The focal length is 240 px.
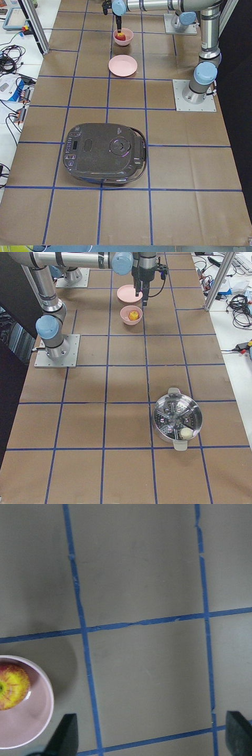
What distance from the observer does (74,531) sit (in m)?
0.419

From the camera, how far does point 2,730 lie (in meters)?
0.416

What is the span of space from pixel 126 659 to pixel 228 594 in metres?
0.235

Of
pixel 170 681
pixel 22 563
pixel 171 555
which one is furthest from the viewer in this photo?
pixel 170 681

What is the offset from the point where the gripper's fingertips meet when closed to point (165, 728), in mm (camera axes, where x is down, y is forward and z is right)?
(140, 327, 64)

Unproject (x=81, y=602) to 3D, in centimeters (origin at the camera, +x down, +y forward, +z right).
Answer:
(-4.9, 43.6, -7.9)

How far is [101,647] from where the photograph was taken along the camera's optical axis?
0.451 m

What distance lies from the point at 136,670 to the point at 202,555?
0.252 m

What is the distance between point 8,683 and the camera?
388mm

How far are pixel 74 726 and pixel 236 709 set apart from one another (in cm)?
45.9

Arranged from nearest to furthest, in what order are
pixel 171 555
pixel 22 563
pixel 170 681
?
pixel 22 563 → pixel 171 555 → pixel 170 681

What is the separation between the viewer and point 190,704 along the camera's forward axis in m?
0.486

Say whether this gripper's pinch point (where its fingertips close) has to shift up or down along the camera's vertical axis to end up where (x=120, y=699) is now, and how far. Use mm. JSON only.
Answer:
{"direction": "down", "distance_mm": 75}

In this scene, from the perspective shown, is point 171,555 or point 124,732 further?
point 124,732

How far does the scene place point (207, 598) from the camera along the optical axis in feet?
1.515

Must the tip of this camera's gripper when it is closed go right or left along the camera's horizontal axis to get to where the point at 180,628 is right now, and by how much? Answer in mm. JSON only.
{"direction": "right", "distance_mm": 90}

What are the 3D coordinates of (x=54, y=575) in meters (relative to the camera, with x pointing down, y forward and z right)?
(-0.094, 0.425, -0.124)

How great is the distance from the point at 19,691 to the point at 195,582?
36.0cm

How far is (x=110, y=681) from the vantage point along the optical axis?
46.1cm

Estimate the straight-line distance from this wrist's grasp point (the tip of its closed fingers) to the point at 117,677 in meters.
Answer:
0.305

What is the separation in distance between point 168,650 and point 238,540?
9.83 inches

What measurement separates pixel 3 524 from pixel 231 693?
526 millimetres

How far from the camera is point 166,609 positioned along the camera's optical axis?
17.93 inches

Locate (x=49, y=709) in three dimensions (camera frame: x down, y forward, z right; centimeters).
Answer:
(13.0, 40.2, -12.6)

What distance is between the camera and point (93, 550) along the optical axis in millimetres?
427

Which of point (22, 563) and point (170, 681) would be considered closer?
point (22, 563)
